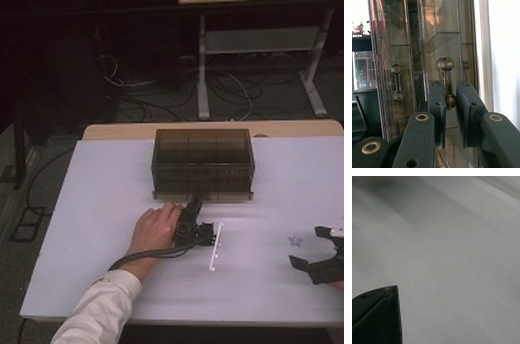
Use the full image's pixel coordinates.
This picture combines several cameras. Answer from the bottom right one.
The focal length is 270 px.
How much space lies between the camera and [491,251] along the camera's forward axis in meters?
0.19

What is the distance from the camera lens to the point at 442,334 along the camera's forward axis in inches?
6.30

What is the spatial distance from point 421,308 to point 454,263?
0.132ft

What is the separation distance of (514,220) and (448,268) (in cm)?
6.6

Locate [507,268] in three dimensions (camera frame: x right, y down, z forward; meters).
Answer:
(0.048, 0.006, 0.177)

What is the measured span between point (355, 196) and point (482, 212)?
132 millimetres

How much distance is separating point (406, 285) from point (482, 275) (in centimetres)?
5.3

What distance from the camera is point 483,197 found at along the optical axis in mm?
235

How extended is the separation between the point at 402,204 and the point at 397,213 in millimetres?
12

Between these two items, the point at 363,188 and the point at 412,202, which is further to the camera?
the point at 363,188

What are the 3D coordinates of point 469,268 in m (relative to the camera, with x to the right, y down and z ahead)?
(0.023, 0.006, 0.187)

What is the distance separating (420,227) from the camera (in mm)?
230

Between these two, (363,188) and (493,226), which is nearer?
(493,226)

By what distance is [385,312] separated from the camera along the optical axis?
0.281 feet

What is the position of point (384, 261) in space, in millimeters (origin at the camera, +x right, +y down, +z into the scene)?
(-37, 1, 215)

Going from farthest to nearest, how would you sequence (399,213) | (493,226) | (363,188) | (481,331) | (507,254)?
1. (363,188)
2. (399,213)
3. (493,226)
4. (507,254)
5. (481,331)

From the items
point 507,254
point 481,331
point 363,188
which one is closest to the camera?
point 481,331

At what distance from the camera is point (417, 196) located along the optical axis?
26.1cm

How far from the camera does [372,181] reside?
0.980 feet

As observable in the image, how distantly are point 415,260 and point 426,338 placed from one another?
0.214 feet

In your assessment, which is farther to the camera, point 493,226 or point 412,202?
point 412,202

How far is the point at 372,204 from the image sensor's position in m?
0.27

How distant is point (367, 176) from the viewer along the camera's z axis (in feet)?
1.01
